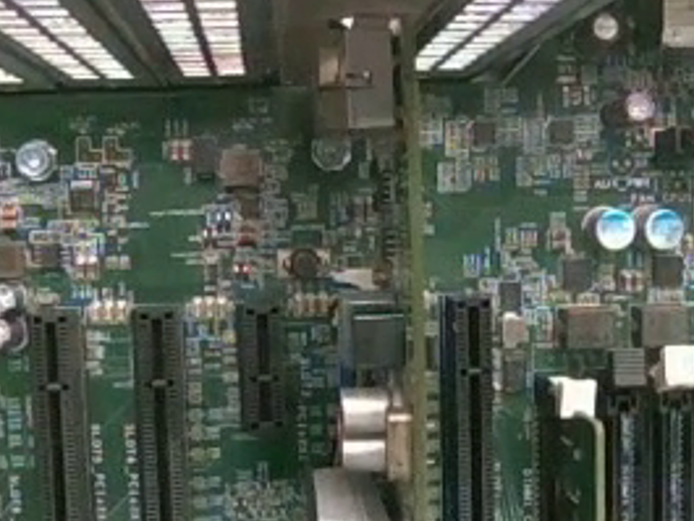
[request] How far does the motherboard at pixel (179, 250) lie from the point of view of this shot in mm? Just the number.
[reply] 204
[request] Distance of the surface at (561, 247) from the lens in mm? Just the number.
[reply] 210
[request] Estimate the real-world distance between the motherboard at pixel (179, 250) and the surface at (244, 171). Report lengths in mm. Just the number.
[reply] 20
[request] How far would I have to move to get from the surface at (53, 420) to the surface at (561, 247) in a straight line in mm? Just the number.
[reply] 107
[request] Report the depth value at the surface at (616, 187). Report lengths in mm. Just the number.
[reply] 210
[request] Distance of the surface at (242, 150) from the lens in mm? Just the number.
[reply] 205
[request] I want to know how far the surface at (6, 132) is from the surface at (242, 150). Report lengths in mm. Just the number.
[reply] 46
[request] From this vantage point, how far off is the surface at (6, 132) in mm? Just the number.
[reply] 201
